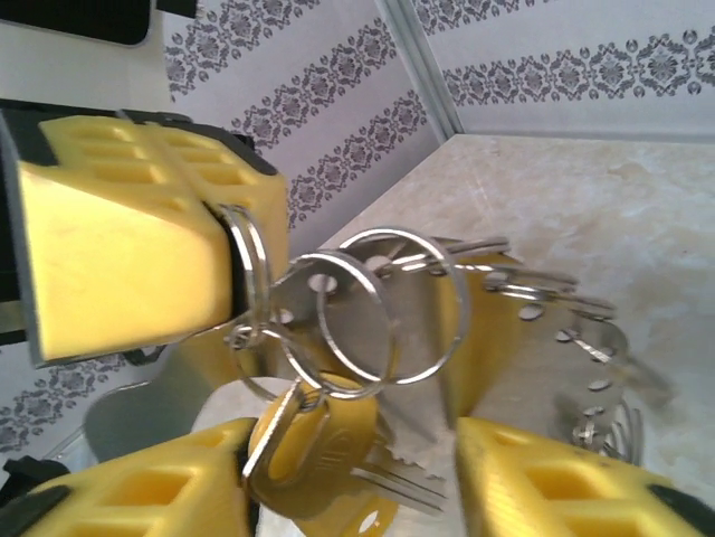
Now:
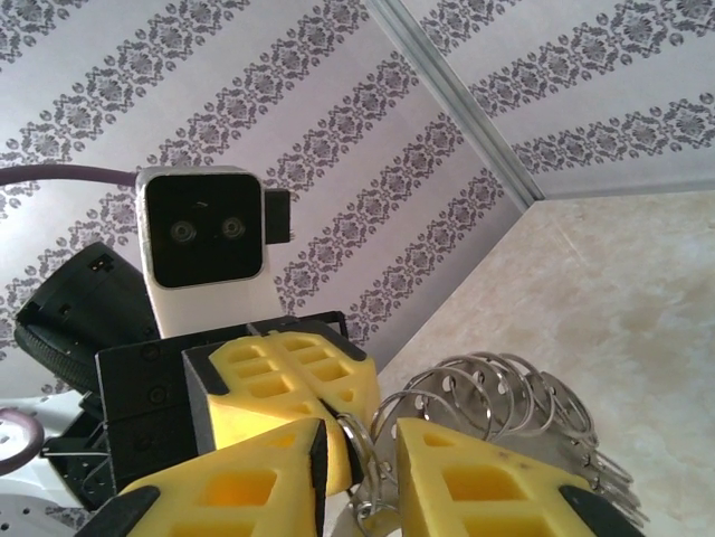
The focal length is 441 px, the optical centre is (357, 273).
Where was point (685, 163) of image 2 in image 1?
[597, 113]
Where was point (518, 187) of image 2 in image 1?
[442, 117]
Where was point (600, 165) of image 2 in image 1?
[522, 104]
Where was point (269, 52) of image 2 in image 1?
out of view
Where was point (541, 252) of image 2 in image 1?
[453, 181]
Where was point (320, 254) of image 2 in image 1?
hidden
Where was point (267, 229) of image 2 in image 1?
moved
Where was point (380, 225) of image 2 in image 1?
[295, 128]
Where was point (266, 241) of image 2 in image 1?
moved
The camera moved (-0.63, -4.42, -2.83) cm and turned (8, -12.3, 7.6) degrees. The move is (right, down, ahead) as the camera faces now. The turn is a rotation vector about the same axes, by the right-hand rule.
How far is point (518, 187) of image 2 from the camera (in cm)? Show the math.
In image 1: (442, 117)
Lens distortion: small
Without the rotation = (442, 117) rotated by (-8, 12.3, -7.6) degrees = (522, 160)
Parallax in y = 160 - 187 = -27 px
Pixels from centre = 160 - 273 = -113 px
Depth = (focal length * move down - pixels from centre * move ahead) / parallax = (441 * (-4.42) - (-113) * (-2.83)) / (-27) = (-1949.22 - 319.79) / (-27) = -2269.01 / (-27) = 84.0 cm
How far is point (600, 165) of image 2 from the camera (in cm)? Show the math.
In image 1: (522, 104)
Lens distortion: small
Without the rotation = (522, 104) rotated by (-8, 12.3, -7.6) degrees = (607, 130)
Parallax in y = 130 - 165 = -35 px
Pixels from centre = 130 - 273 = -143 px
Depth = (focal length * move down - pixels from centre * move ahead) / parallax = (441 * (-4.42) - (-143) * (-2.83)) / (-35) = (-1949.22 - 404.69) / (-35) = -2353.91 / (-35) = 67.3 cm
